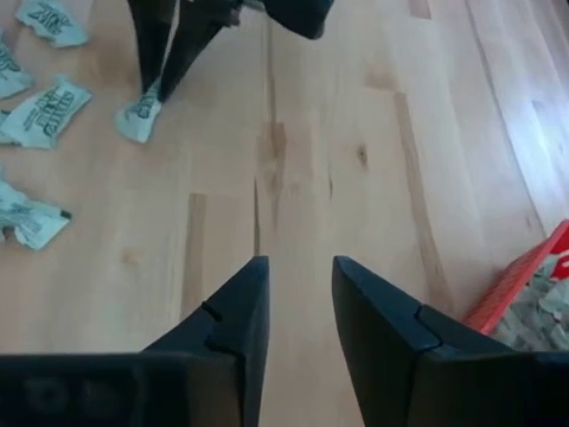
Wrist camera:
> Find the distance between the sachet at pixel 140,116 and the camera. (in centimetres) Round it.
Maybe 26 cm.
> Can you tell me whether point 422,217 or point 53,268 is closer to the camera?
It looks like point 53,268 is nearer.
> Let me know the depth of point 183,254. (in centimetres) Round it.
Its depth is about 24 cm.
> 11 cm: is point 283,285 farther than that from the camera? Return a boolean.
True
